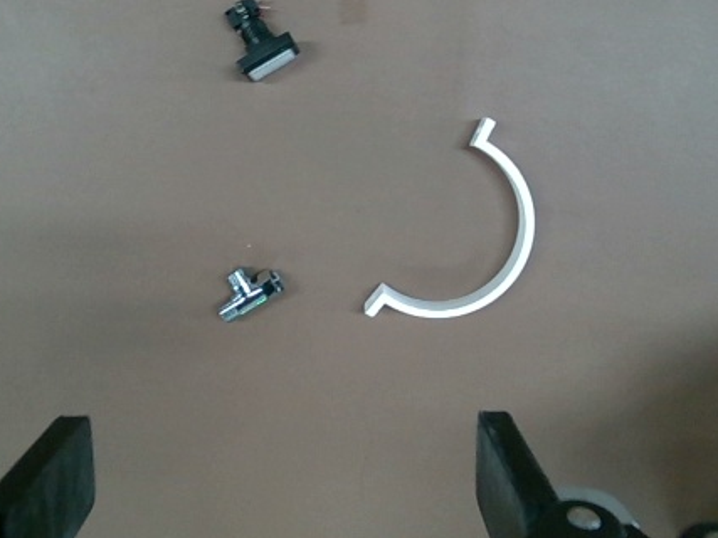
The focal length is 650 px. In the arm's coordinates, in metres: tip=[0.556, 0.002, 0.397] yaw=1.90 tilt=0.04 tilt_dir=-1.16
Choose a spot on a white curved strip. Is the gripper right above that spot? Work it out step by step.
White curved strip: pixel (385, 296)
Where the gripper would land: (337, 210)
Offset right in the image: about 0.041 m
Offset up in the image: about -0.072 m
Image right, in the arm's axes = (cos(yaw), sin(yaw)) = (cos(1.90), sin(1.90)) = (-0.323, 0.946)
Image up, in the arm's axes = (-sin(yaw), cos(yaw)) = (-0.946, -0.323)
Move = offset right * image right + offset up * image up = 0.041 * (-0.323, 0.946) + (-0.072) * (-0.946, -0.323) = (0.055, 0.062) m
Goal = tip + move = (0.556, 0.002) + (0.055, 0.062) = (0.611, 0.064) m
Distance to move = sqrt(0.055^2 + 0.062^2) = 0.083 m
Lined up (within 0.02 m)? 0.083 >= 0.02, so no
